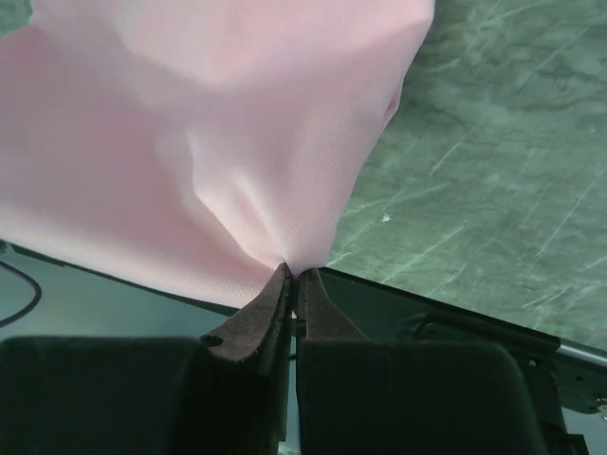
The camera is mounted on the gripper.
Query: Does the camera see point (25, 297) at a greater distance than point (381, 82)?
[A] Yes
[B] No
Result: [A] Yes
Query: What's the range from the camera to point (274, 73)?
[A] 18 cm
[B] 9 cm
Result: [A] 18 cm
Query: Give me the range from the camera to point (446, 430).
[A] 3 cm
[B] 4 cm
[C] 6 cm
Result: [A] 3 cm
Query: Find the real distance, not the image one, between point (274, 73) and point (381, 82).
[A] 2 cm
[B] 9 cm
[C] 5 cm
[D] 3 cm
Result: [C] 5 cm
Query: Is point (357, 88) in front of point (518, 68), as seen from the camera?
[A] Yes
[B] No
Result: [A] Yes
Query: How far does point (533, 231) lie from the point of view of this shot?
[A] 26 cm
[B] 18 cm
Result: [A] 26 cm
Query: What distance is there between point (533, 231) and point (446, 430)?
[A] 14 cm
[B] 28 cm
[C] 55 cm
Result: [B] 28 cm
